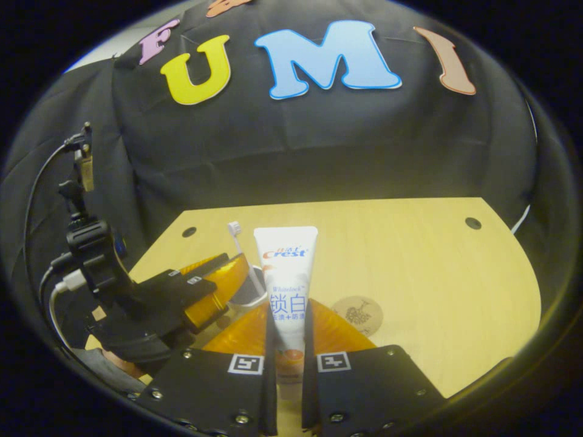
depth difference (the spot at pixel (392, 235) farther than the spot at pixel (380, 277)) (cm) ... 7
